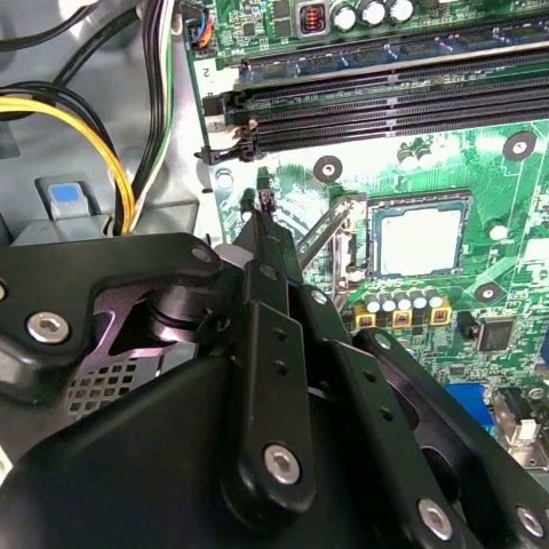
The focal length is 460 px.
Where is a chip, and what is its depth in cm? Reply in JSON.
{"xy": [495, 334], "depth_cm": 23.5}
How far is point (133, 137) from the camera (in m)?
0.20
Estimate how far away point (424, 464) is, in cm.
7.9
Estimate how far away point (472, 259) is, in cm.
21.1
